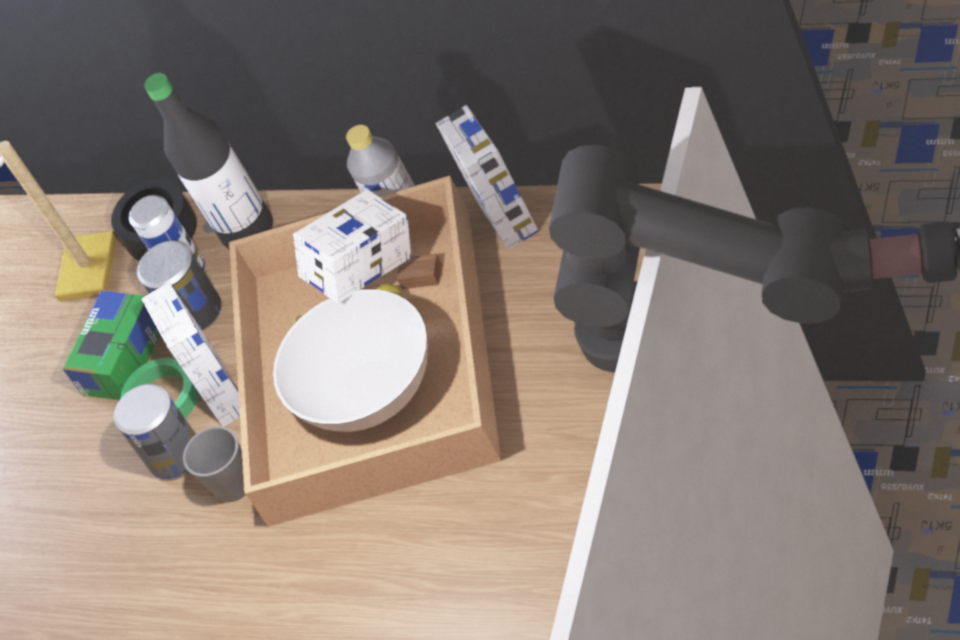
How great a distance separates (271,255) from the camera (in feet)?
12.941

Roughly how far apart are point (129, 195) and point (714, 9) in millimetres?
813

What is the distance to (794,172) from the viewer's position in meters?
4.294

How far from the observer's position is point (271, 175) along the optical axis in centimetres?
459.8

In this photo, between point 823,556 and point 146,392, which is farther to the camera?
point 823,556

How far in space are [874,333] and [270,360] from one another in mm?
1100

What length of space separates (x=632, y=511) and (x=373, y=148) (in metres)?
0.658

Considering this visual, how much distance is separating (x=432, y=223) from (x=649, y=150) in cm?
51.5

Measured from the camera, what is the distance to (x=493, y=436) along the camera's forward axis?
12.049 ft

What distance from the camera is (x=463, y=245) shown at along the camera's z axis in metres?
3.829

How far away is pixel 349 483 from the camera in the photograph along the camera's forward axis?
3.680m

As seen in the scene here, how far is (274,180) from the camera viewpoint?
460.7 cm

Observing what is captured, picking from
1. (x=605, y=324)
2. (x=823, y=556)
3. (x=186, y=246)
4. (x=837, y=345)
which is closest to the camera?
(x=605, y=324)

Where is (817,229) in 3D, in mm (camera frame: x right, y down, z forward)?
(377, -101, 3425)

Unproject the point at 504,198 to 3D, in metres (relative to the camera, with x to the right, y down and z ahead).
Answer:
(0.030, -0.151, 3.805)

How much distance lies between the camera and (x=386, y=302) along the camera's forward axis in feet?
12.462

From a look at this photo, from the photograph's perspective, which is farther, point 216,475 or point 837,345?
point 837,345
